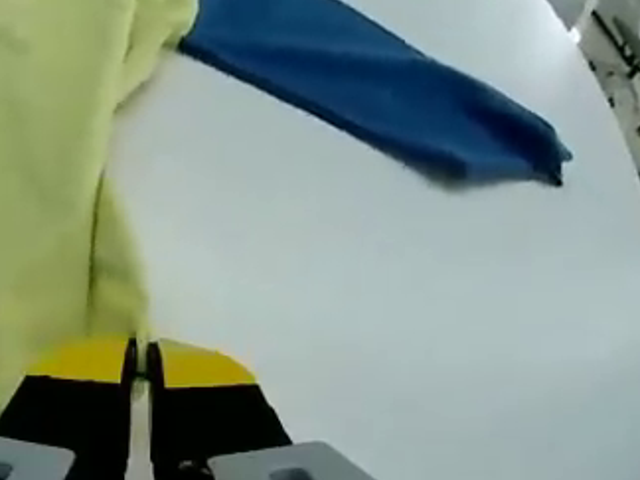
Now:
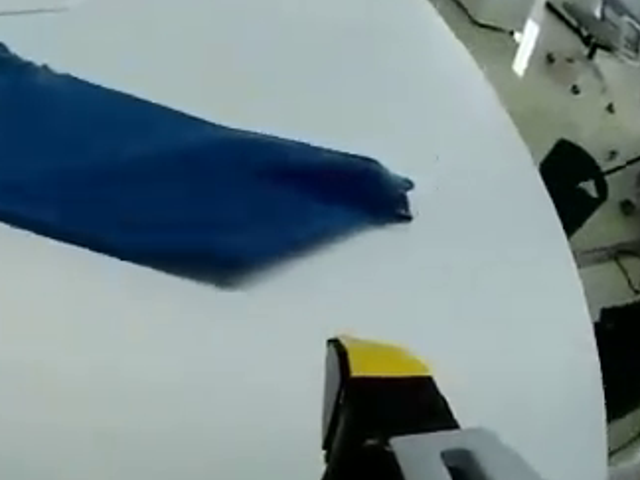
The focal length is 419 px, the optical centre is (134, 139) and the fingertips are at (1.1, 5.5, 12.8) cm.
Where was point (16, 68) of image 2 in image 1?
out of view
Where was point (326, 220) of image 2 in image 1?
[509, 163]
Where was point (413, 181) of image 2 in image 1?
[570, 154]
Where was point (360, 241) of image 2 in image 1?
[526, 191]
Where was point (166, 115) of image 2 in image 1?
[376, 29]
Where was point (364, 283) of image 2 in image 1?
[542, 227]
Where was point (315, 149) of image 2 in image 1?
[505, 99]
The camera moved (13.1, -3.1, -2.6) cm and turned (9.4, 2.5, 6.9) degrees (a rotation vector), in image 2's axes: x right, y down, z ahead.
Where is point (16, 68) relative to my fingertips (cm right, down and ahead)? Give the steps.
In image 1: out of view, so can't triangulate
Depth by eye ≈ 34.1 cm
Right of the camera ≈ -10.0 cm
Down from the camera ≈ -6.1 cm
Offset = (right, down, depth) - fingertips = (-10.0, -6.1, 34.1) - (1.1, 5.5, 12.8) = (-11.1, -11.6, 21.3) cm
Between the fingers? no
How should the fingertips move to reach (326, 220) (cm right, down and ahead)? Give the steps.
In image 1: (509, 163)
Lens distortion: too large to triangulate
Depth by eye ≈ 20.0 cm
Right of the camera ≈ 10.1 cm
Down from the camera ≈ 4.2 cm
Offset = (right, down, depth) - fingertips = (10.1, 4.2, 20.0) - (1.1, 5.5, 12.8) = (9.0, -1.3, 7.2) cm
Between the fingers? no
